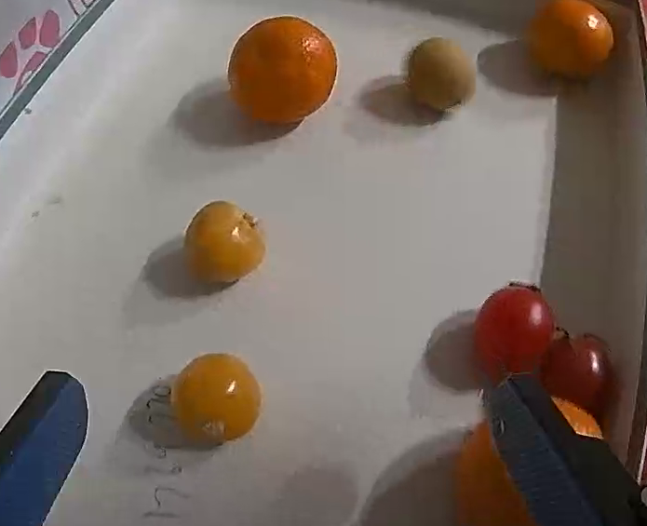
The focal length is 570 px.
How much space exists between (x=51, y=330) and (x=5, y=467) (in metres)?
0.103

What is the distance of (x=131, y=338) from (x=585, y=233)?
0.507 feet

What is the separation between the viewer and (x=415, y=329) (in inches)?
6.72

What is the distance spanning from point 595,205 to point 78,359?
183 mm

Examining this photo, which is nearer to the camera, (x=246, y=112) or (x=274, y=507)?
(x=274, y=507)

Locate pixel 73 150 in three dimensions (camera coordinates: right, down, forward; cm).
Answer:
(-9.6, -4.2, 20.3)

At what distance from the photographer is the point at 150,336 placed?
6.65 inches

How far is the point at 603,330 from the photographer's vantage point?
166 mm

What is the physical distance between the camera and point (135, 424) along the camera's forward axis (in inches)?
6.14

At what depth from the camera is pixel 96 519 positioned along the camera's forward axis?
0.142 m

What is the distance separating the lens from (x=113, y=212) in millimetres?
190

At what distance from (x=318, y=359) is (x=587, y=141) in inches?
5.31

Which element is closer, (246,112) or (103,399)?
(103,399)

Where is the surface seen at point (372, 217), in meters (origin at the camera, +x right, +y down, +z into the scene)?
(0.016, -0.015, 0.189)

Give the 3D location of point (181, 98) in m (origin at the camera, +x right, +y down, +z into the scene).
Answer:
(-0.056, -0.065, 0.215)

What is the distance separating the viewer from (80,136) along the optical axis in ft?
0.675

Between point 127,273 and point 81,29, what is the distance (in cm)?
9.7

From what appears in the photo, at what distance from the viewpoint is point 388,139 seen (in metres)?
0.205

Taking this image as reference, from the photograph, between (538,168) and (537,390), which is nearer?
(537,390)

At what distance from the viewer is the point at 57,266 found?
7.09 inches

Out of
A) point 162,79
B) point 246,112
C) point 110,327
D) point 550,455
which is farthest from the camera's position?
point 162,79

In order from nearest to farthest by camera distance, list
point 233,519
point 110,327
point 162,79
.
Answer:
point 233,519
point 110,327
point 162,79

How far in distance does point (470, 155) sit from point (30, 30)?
17.8 cm
